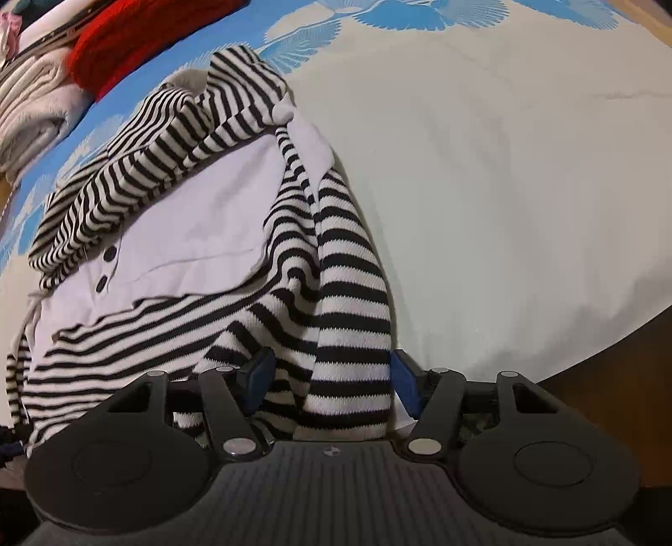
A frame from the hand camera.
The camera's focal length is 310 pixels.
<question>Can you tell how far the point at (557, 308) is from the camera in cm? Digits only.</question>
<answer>15</answer>
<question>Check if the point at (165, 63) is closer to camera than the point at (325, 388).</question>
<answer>no</answer>
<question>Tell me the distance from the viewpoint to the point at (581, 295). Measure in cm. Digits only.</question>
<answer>15</answer>
